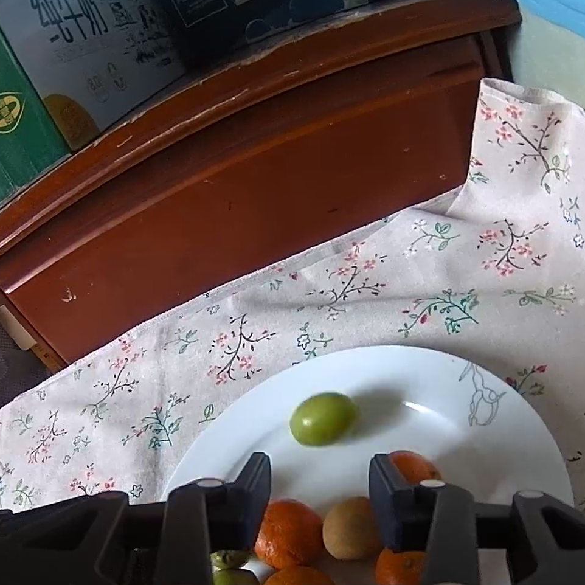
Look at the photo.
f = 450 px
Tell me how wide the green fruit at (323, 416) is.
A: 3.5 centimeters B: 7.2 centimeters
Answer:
A: 3.5 centimeters
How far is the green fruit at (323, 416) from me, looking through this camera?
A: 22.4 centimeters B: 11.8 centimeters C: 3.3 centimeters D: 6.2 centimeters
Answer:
A: 22.4 centimeters
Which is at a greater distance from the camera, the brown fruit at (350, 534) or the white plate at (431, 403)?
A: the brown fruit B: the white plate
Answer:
B: the white plate
